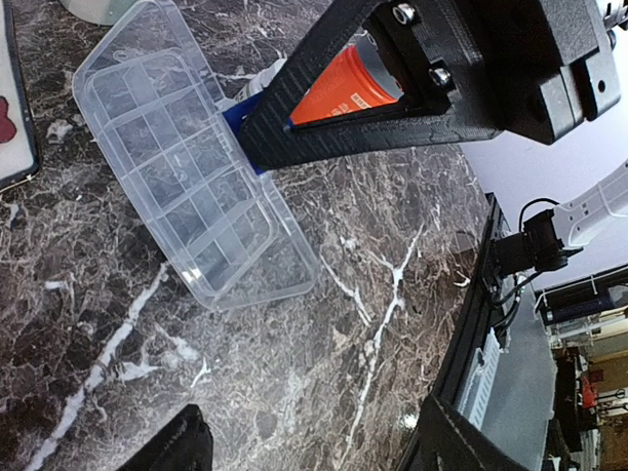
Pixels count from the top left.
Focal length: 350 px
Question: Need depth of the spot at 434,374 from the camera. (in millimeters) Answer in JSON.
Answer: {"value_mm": 320}

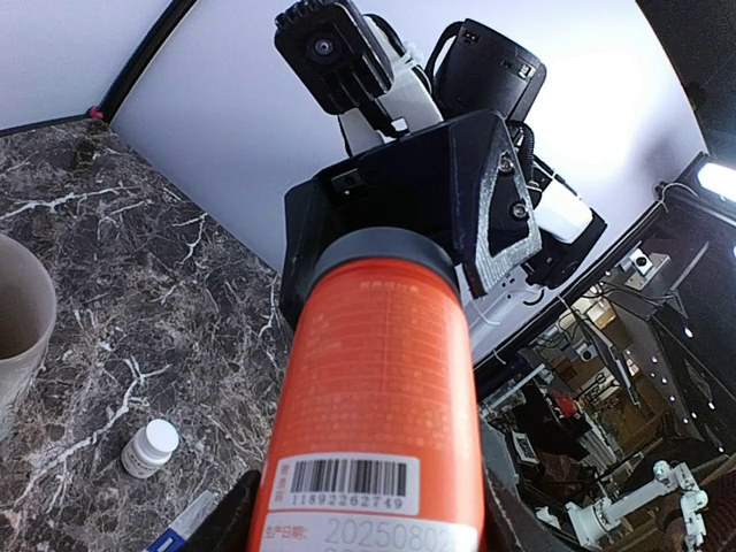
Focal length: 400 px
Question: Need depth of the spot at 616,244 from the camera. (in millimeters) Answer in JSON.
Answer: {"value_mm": 782}

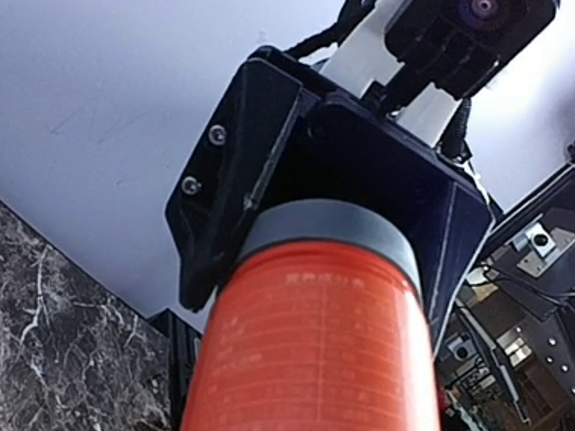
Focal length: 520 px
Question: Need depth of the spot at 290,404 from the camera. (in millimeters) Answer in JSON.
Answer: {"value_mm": 76}

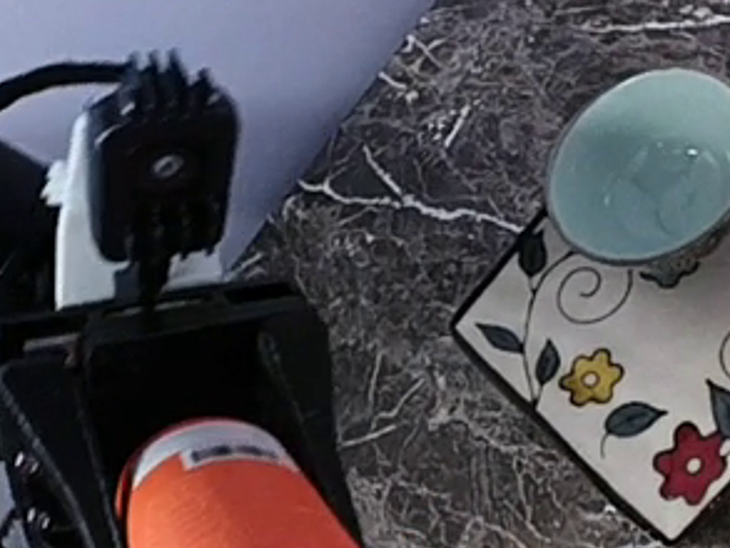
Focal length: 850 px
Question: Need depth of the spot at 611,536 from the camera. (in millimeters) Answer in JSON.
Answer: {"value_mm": 405}

